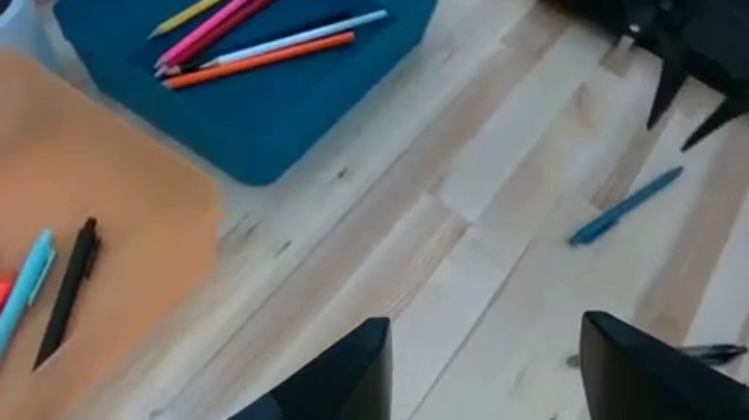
Would the fingertips overshoot the level of the blue pen near (34, 269) were the gripper moved 6 inches forward along its axis?
No
As seen in the frame, on which horizontal side of the black pen near (88, 241) are the fingertips?
Right
To align with the stationary gripper, must the blue pen near (34, 269) move right?
Yes
